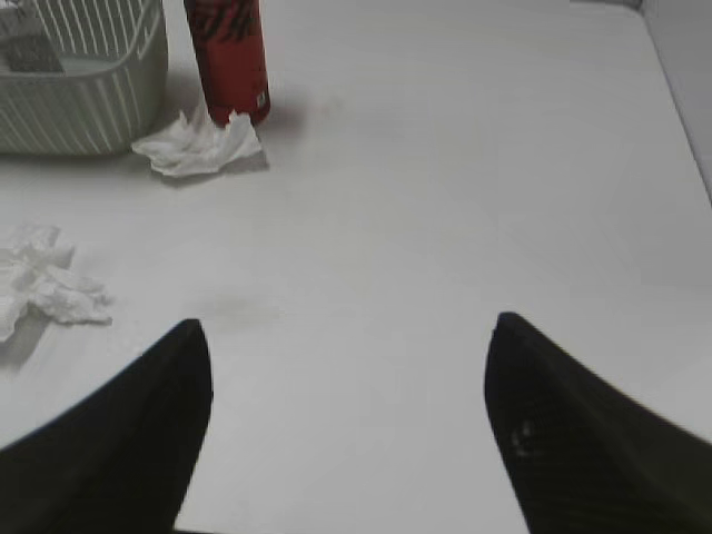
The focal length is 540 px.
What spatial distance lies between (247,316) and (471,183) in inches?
8.54

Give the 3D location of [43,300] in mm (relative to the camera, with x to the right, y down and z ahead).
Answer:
(-205, 35, 358)

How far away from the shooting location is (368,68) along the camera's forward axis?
1.805 ft

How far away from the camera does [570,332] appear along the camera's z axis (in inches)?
15.00

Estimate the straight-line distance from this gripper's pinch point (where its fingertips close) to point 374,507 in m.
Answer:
0.224

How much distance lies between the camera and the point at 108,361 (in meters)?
0.356

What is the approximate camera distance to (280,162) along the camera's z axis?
468 mm

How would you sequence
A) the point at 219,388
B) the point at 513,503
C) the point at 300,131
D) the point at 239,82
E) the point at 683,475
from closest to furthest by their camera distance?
the point at 683,475 < the point at 513,503 < the point at 219,388 < the point at 239,82 < the point at 300,131

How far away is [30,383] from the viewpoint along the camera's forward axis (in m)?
0.346

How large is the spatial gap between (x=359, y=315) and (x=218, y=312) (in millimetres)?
98

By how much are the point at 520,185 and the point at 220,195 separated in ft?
0.817

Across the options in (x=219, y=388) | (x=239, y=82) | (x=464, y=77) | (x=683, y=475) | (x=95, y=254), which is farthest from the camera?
(x=464, y=77)

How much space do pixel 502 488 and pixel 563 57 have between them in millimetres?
441

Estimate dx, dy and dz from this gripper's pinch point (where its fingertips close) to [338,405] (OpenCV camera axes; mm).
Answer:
(-11, 74, 222)

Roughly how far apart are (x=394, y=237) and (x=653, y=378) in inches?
7.92

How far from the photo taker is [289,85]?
0.530 metres

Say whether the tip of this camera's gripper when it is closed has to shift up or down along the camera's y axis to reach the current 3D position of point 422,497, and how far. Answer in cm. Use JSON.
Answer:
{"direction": "down", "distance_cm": 11.8}

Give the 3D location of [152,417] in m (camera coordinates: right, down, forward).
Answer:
(-0.033, 0.027, 0.088)

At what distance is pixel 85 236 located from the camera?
16.31 inches

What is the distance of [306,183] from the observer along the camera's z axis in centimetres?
45.5

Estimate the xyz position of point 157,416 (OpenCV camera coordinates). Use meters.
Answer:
(-0.033, 0.028, 0.090)

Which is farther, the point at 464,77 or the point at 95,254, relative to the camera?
the point at 464,77

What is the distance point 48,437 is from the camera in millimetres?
75

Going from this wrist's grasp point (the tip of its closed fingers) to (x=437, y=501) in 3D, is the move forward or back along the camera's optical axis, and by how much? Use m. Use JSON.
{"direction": "forward", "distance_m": 0.191}

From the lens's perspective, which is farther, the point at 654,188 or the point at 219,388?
the point at 654,188

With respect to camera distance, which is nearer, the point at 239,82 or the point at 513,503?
the point at 513,503

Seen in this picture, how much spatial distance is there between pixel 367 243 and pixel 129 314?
17.7 centimetres
